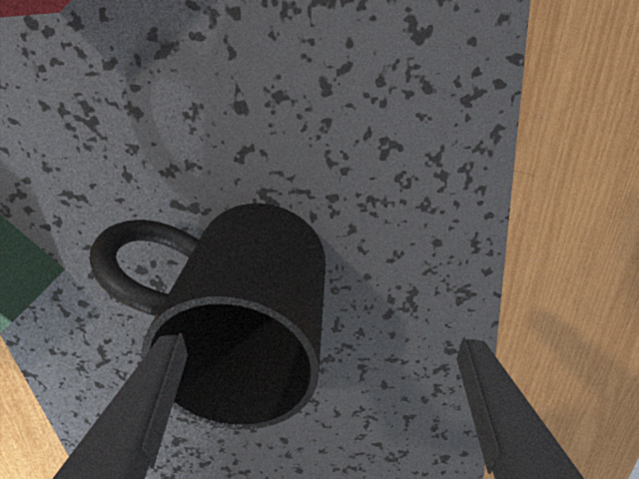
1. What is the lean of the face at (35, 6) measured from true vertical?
about 0°
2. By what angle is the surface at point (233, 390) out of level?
about 90°
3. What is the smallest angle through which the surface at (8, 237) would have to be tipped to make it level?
about 90°
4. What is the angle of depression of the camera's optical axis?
about 61°
